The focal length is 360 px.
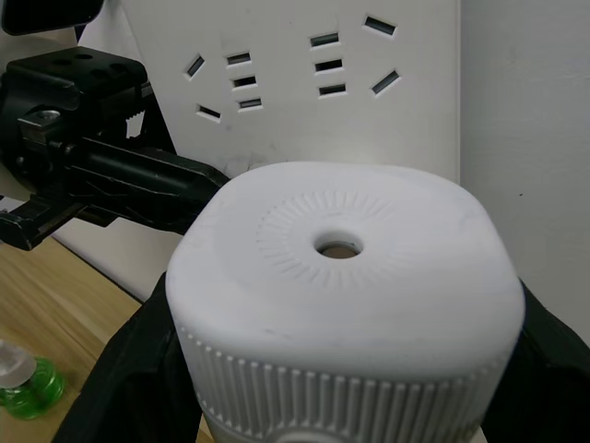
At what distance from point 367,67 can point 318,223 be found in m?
0.042

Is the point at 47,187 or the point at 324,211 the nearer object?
the point at 324,211

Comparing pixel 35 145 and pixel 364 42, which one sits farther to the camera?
pixel 35 145

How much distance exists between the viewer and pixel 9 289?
420mm

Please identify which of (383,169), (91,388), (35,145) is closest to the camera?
(91,388)

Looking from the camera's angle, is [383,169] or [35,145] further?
[35,145]

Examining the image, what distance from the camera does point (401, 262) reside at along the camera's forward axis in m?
0.062

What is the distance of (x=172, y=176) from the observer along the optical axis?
0.360 ft

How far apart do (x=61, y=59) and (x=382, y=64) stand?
0.376 ft

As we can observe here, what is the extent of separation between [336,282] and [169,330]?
1.23 inches

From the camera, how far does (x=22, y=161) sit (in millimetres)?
121

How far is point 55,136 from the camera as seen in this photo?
0.368 ft

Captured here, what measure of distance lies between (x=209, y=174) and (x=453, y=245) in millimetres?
72

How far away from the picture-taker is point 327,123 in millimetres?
95

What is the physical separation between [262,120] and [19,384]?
0.308 meters

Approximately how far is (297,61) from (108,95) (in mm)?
75

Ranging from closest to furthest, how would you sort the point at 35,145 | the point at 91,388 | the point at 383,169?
the point at 91,388 → the point at 383,169 → the point at 35,145

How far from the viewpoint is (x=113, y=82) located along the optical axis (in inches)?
4.94

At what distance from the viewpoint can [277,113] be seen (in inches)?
3.81

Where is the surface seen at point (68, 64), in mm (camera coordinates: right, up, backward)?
(-80, 56, -125)

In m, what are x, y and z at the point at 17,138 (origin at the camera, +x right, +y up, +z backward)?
(-0.092, 0.028, -0.118)

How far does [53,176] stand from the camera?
0.119m

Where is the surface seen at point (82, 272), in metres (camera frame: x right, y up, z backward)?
(-0.255, -0.060, -0.427)
